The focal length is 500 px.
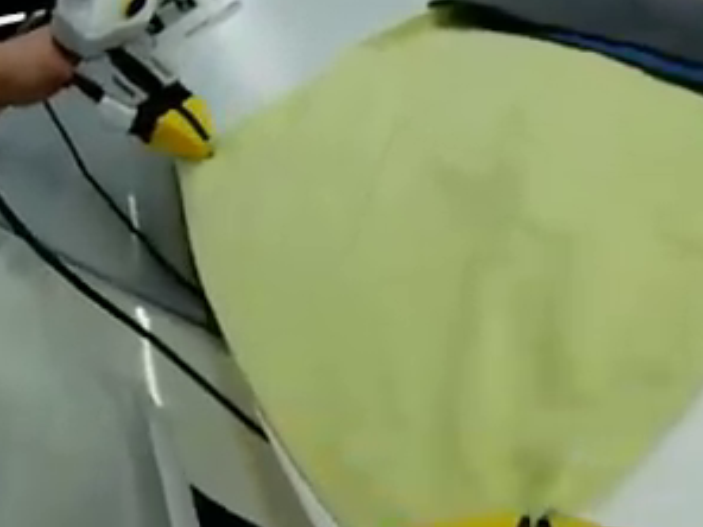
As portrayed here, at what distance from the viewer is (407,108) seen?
0.28m

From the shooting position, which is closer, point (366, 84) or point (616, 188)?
point (616, 188)

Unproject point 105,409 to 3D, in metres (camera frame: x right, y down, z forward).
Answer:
(-0.125, 0.066, 0.218)

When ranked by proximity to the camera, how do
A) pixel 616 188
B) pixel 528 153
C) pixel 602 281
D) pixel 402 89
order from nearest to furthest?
pixel 602 281 < pixel 616 188 < pixel 528 153 < pixel 402 89

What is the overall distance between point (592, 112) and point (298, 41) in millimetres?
393

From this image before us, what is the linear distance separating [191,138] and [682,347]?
1.139 ft

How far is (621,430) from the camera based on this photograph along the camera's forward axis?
0.11m

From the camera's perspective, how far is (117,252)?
354mm

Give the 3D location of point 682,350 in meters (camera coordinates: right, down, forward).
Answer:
(0.090, 0.024, 0.115)

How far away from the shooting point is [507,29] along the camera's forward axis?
1.024 feet

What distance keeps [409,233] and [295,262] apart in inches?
2.21

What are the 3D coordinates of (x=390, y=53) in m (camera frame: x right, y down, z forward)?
(0.022, -0.160, 0.362)

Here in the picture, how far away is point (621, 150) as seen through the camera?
0.589 feet

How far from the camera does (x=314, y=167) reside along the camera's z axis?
0.28m

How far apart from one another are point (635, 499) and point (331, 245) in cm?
16.1

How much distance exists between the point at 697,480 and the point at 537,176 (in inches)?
5.25

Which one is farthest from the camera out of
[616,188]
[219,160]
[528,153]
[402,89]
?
[219,160]

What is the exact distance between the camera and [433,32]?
361mm

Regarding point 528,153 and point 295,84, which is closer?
point 528,153

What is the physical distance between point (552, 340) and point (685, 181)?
0.276ft

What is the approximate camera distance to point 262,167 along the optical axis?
1.041 ft

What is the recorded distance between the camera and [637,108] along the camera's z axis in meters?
0.19

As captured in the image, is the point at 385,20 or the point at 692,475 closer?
the point at 692,475
